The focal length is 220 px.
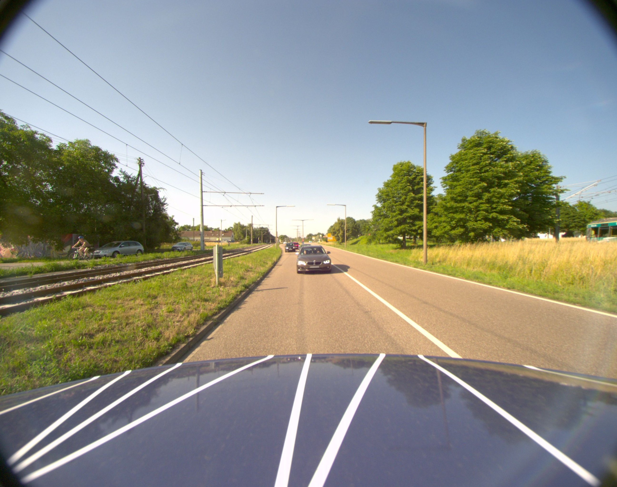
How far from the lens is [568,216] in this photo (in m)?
49.6

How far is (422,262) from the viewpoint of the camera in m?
13.9

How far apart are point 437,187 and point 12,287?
102ft

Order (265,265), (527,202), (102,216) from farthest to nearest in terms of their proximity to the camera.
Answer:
(102,216)
(527,202)
(265,265)

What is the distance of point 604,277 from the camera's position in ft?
19.6

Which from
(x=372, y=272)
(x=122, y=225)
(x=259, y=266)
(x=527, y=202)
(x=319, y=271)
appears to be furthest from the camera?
(x=122, y=225)

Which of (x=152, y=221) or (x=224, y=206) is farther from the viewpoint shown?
(x=152, y=221)

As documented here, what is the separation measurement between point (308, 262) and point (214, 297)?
219 inches

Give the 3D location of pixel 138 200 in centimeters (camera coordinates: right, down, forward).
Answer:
(-2042, -544, 2580)

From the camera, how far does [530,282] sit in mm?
7629

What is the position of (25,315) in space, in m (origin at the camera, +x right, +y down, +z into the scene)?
(-5.57, 1.37, 4.24)

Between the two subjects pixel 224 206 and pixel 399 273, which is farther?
pixel 224 206

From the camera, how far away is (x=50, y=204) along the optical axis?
2020cm

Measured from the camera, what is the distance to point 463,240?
64.9 ft

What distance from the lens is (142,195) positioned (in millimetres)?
26831

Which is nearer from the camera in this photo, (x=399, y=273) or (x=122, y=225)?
(x=399, y=273)

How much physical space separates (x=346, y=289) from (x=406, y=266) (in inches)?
314

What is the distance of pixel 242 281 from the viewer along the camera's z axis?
8487 mm

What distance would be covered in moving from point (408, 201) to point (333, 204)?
20.2 metres

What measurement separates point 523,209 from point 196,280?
28895 mm

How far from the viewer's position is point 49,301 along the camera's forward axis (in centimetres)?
578

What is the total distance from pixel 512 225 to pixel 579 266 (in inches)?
453

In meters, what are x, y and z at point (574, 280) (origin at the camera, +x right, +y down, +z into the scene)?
(8.11, 1.04, 6.63)
